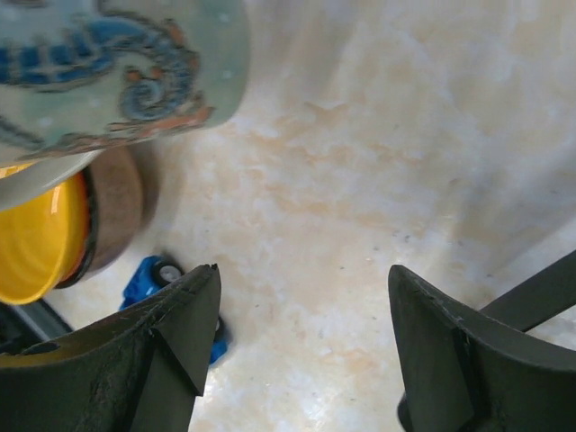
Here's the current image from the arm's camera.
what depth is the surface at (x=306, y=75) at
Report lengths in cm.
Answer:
Approximately 22.9 cm.
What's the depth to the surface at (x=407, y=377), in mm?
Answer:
The surface at (x=407, y=377) sits about 119 mm away.
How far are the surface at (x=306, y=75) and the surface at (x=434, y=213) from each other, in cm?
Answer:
My estimate is 10.9 cm.
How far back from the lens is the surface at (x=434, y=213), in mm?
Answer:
Roughly 204 mm from the viewpoint.
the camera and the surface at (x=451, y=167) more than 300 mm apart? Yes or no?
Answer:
No
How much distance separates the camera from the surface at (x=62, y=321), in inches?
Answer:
It's about 16.6 in away.
